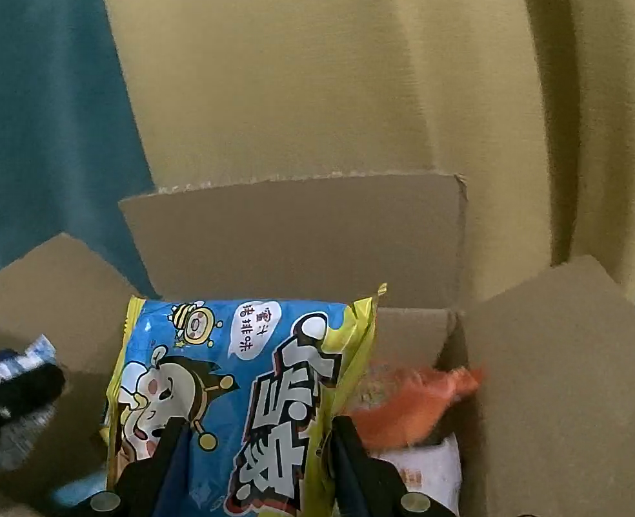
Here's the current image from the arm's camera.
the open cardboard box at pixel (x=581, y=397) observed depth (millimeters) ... 157
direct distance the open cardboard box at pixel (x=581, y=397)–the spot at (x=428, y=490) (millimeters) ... 90
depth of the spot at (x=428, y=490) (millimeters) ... 164
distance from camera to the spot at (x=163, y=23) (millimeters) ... 224
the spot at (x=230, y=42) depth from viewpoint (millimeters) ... 224
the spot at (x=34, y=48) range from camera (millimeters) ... 241
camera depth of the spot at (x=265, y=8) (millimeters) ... 207
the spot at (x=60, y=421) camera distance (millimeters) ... 217
